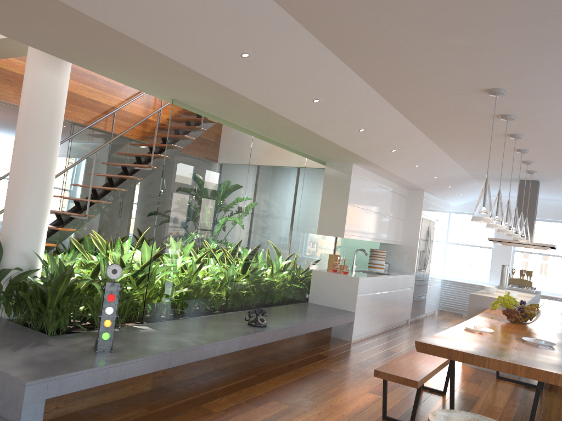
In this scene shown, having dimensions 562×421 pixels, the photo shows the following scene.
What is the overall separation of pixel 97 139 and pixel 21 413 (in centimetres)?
448

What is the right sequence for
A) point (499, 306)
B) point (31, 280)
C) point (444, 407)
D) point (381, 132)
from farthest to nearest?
1. point (381, 132)
2. point (499, 306)
3. point (444, 407)
4. point (31, 280)

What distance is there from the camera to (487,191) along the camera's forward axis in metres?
3.57

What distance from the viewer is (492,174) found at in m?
7.40

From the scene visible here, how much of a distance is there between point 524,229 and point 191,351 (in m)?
5.14

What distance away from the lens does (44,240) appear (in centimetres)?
395

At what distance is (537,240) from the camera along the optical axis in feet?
32.2

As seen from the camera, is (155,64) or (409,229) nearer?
(155,64)

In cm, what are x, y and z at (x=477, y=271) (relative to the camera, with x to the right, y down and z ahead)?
(415, 129, 1030)

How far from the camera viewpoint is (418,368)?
3.68m

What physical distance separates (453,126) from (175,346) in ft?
11.0

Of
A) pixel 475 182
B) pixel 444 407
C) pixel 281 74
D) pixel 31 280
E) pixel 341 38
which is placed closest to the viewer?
pixel 341 38

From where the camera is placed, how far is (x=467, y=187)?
8.70m

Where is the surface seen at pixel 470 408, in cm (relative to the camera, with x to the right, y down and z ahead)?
(160, 167, 411)

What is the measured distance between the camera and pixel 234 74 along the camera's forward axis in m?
3.36

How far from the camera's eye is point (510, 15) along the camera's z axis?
2.48 metres

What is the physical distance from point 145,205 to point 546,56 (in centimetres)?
559

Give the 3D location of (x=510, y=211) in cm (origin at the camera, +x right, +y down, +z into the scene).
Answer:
(226, 1, 481)

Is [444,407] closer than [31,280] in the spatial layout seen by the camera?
No

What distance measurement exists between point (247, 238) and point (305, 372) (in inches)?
58.6

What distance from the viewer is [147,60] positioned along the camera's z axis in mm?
3132

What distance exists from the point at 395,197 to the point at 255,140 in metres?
3.56

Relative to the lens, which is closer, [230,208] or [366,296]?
[230,208]
